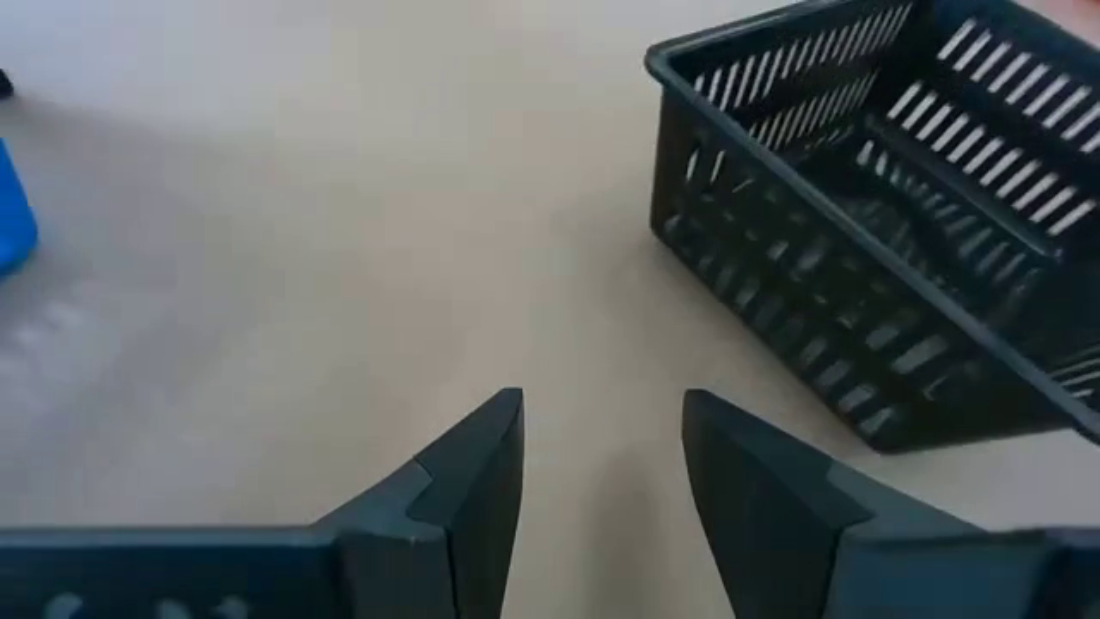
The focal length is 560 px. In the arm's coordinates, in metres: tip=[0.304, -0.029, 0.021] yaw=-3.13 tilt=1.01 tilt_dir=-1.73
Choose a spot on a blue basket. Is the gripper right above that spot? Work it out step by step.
Blue basket: at (18, 220)
Where the gripper would land: (568, 463)
Offset right in the image ≈ -0.132 m
Offset up in the image ≈ 0.044 m
Image right, in the arm's axes = (cos(yaw), sin(yaw)) = (cos(-3.13), sin(-3.13)) = (-1.000, -0.012)
Image up, in the arm's axes = (-sin(yaw), cos(yaw)) = (0.012, -1.000)
Move = offset right × image right + offset up × image up = -0.132 × (-1.000, -0.012) + 0.044 × (0.012, -1.000) = (0.133, -0.042) m
Goal = tip + move = (0.304, -0.029) + (0.133, -0.042) = (0.437, -0.071) m
Length of the move = √(0.133² + (-0.042)²) = 0.139 m
Lined up (within 0.02 m)? 0.139 ≥ 0.02, so no
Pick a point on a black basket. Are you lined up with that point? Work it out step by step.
Black basket: at (877, 195)
Where the gripper would land: (568, 463)
Offset right in the image ≈ 0.117 m
Offset up in the image ≈ 0.109 m
Image right, in the arm's axes = (cos(yaw), sin(yaw)) = (cos(-3.13), sin(-3.13)) = (-1.000, -0.012)
Image up, in the arm's axes = (-sin(yaw), cos(yaw)) = (0.012, -1.000)
Move = offset right × image right + offset up × image up = 0.117 × (-1.000, -0.012) + 0.109 × (0.012, -1.000) = (-0.116, -0.110) m
Goal = tip + move = (0.304, -0.029) + (-0.116, -0.110) = (0.188, -0.139) m
Length of the move = √((-0.116)² + (-0.110)²) = 0.160 m
Lined up (within 0.02 m)? 0.160 ≥ 0.02, so no
